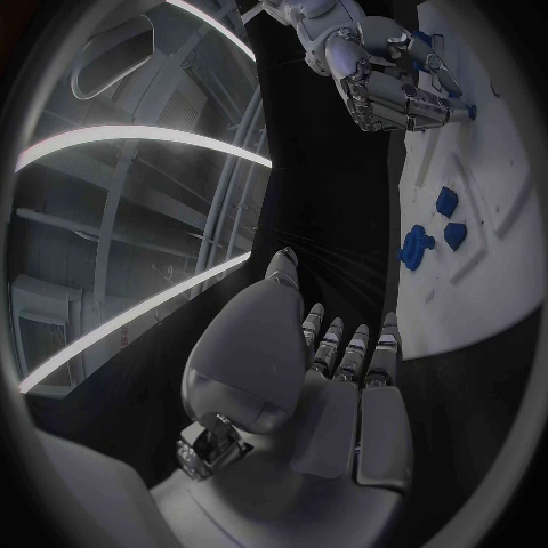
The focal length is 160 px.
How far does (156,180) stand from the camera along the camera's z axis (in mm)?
1640

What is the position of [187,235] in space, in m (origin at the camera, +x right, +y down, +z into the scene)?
(-1.532, -0.554, 2.393)

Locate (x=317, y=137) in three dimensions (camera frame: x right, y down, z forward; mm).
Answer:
(394, -1031, 1184)

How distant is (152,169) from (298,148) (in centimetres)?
193.6

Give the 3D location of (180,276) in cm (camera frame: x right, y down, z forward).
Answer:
(-171.5, 2.0, 247.7)

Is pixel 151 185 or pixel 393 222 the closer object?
pixel 393 222

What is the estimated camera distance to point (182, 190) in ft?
6.645

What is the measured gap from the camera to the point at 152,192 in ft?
5.377

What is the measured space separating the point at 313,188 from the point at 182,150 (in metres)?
1.985

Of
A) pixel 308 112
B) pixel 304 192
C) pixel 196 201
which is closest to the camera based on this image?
pixel 308 112

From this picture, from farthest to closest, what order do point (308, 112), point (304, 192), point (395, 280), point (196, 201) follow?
point (196, 201) > point (304, 192) > point (308, 112) > point (395, 280)

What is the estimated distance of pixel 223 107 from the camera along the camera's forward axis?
1.967 m

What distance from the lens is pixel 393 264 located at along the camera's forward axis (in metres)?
0.313

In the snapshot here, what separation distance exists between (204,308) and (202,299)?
0.093 m

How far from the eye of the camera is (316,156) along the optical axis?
135.1cm

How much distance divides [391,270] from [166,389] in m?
1.054

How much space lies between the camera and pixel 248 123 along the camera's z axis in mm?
2098

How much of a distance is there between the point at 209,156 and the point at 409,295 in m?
2.901

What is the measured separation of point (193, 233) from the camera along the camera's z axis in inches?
97.39

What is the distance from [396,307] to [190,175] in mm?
2757

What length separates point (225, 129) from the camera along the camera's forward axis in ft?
7.374

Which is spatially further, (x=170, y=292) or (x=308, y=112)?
(x=170, y=292)

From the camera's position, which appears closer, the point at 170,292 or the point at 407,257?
the point at 407,257
